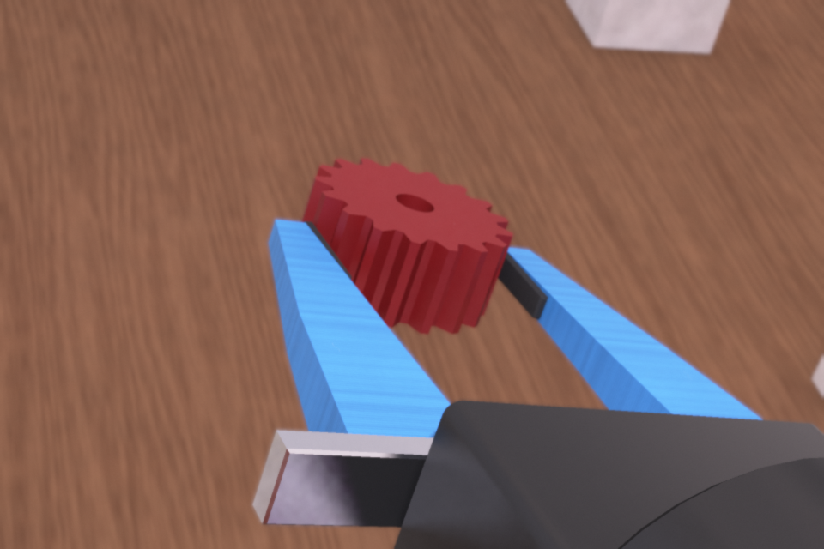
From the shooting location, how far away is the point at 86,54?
2319 millimetres

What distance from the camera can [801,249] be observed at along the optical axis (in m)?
2.312

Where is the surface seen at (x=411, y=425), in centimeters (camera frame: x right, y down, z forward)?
(0.0, 2.4, 25.8)

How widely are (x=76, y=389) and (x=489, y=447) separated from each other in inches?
62.78

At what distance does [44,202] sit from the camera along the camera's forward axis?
2028mm

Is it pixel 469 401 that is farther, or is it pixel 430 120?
pixel 430 120

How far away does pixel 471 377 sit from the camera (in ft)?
6.353

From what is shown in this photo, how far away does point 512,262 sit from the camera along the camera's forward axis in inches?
13.58

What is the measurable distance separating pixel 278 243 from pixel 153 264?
1.685 m

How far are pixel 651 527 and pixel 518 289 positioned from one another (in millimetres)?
132

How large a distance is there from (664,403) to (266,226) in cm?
180.7

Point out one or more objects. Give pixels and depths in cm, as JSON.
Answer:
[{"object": "gear", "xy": [410, 242], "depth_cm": 31.9}]

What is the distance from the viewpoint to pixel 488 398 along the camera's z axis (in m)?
1.912

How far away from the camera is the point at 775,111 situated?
2618mm

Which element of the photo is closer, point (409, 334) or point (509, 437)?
point (509, 437)

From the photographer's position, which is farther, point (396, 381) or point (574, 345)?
point (574, 345)

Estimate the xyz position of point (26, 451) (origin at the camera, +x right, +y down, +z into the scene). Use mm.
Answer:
(-407, 187, 1690)

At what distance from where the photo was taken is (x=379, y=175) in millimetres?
348
